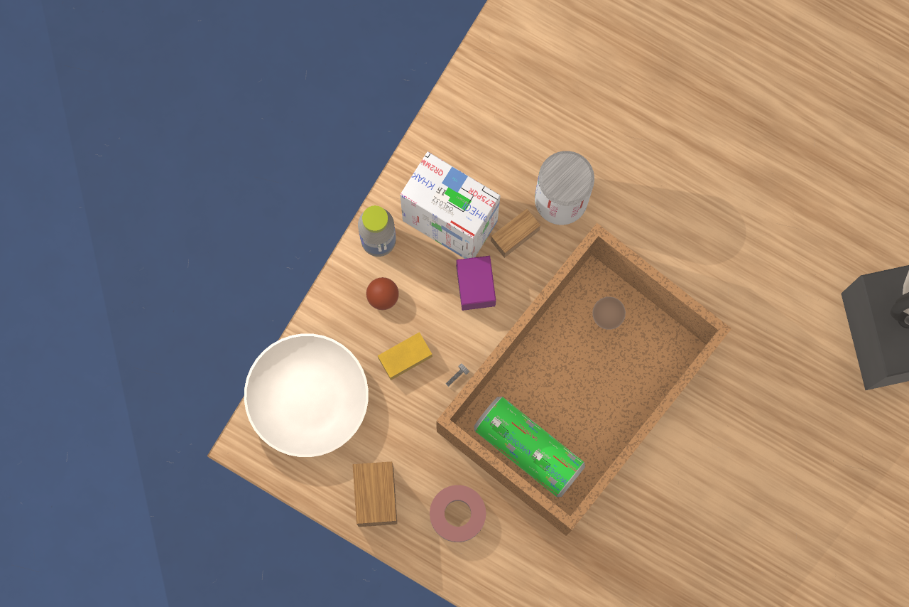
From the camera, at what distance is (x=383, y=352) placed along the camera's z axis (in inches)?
101.28

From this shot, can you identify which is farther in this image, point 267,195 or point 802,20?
point 267,195

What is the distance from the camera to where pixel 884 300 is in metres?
2.480

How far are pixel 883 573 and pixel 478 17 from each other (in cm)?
84.3

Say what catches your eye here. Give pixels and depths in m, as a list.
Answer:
- bottle (377, 231): 2.496 m

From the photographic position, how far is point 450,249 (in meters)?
2.615

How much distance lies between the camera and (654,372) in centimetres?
259.2

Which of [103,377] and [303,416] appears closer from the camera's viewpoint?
[303,416]

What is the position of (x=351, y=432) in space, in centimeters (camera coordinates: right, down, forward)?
(-12.3, 15.4, 254.8)

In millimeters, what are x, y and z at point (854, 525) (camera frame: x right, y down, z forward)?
(482, 267, 2565)

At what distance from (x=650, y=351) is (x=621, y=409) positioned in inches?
3.15

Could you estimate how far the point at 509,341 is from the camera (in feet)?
8.132

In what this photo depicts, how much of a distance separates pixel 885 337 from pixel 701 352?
0.214 metres

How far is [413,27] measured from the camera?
11.743 ft

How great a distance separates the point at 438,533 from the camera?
2543 millimetres

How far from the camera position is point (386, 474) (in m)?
2.508

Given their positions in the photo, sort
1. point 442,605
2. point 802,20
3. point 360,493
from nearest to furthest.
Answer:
point 360,493
point 802,20
point 442,605

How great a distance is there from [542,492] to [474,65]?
538 millimetres
